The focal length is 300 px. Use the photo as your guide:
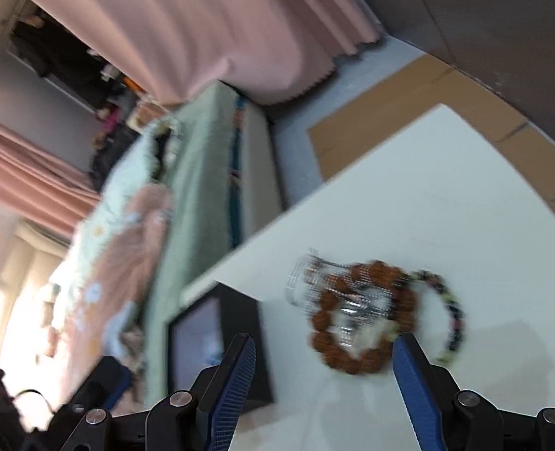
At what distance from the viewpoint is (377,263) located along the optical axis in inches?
8.68

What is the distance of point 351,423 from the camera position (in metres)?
0.180

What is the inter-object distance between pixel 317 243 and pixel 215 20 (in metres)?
1.384

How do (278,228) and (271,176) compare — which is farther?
(271,176)

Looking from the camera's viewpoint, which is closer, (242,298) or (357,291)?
(357,291)

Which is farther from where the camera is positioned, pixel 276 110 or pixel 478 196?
pixel 276 110

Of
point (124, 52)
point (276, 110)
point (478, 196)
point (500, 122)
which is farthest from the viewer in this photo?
point (276, 110)

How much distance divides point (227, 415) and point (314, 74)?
60.65 inches

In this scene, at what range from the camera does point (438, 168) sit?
235mm

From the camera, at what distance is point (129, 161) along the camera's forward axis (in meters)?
0.934

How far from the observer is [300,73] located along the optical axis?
4.398ft

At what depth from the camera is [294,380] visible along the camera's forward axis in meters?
0.235

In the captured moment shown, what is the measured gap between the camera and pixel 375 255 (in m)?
0.241

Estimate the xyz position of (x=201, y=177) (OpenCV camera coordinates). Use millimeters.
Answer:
(-186, -117, 719)

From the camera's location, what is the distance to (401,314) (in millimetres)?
188

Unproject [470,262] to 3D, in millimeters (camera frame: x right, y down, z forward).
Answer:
(132, 23, 178)

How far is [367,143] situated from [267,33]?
0.742 m

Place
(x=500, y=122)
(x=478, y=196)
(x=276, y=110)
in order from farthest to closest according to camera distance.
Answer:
(x=276, y=110) > (x=500, y=122) > (x=478, y=196)

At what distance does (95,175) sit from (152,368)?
179.5 centimetres

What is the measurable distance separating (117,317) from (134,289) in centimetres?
6.8

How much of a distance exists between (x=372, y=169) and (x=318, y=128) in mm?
1060

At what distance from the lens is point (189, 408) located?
0.070 m

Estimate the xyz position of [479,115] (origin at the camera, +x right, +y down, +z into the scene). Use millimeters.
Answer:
(580, -352, 721)
